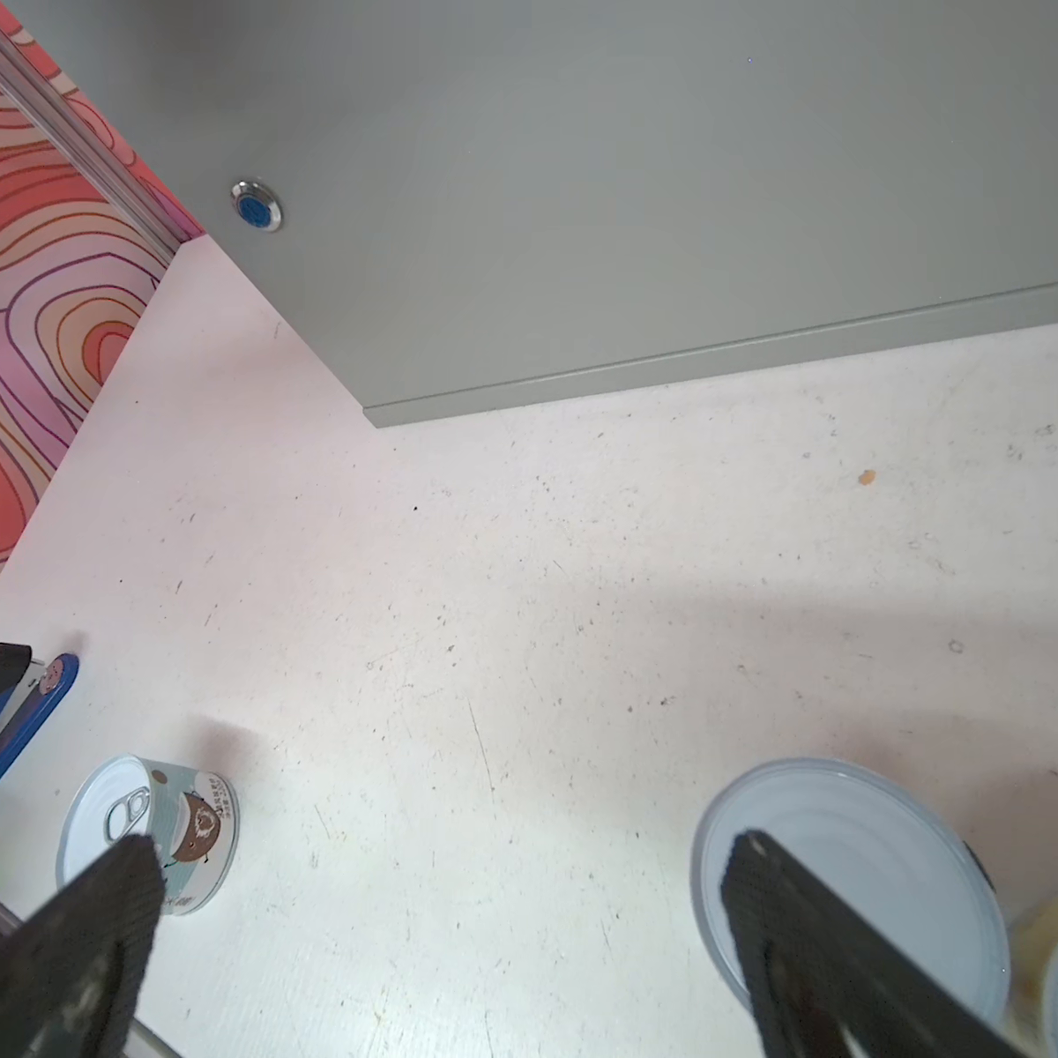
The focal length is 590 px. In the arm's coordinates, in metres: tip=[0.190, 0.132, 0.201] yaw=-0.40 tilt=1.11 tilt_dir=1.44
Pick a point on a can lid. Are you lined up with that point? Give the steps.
Can lid: pixel (860, 831)
Spot straight below the gripper: (664, 906)
Gap right in the image ≈ 0.070 m
Gap up in the image ≈ 0.014 m
Image right, in the arm's axes = (cos(yaw), sin(yaw)) = (cos(-0.40), sin(-0.40)) = (0.921, -0.389)
Image up, in the arm's axes = (-sin(yaw), cos(yaw)) = (0.389, 0.921)
Move = gap right × image right + gap up × image up = 0.070 × (0.921, -0.389) + 0.014 × (0.389, 0.921) = (0.070, -0.014) m
Goal = tip + move = (0.190, 0.132) + (0.070, -0.014) = (0.260, 0.118) m
Distance to move = √(0.070² + (-0.014)²) = 0.071 m
Lined up (within 0.02 m)? 0.071 ≥ 0.02, so no
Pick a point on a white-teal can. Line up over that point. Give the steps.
White-teal can: pixel (154, 799)
Spot straight below the gripper: (664, 906)
Gap right in the image ≈ -0.244 m
Gap up in the image ≈ 0.051 m
Image right, in the arm's axes = (cos(yaw), sin(yaw)) = (cos(-0.40), sin(-0.40)) = (0.921, -0.389)
Image up, in the arm's axes = (-sin(yaw), cos(yaw)) = (0.389, 0.921)
Move = gap right × image right + gap up × image up = -0.244 × (0.921, -0.389) + 0.051 × (0.389, 0.921) = (-0.205, 0.142) m
Goal = tip + move = (0.190, 0.132) + (-0.205, 0.142) = (-0.015, 0.274) m
Distance to move = √((-0.205)² + 0.142²) = 0.249 m
Lined up before the move (within 0.02 m)? 0.249 ≥ 0.02, so no
